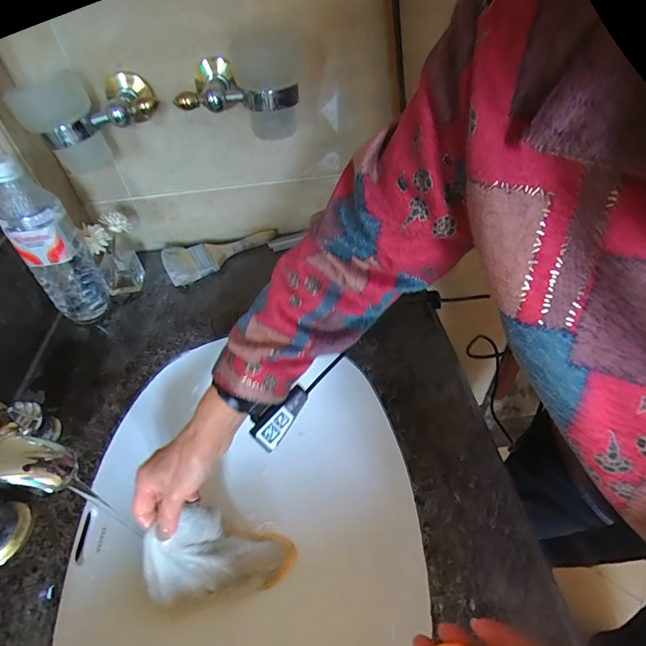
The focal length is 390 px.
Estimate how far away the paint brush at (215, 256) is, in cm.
65.1
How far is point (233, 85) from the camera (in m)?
0.43
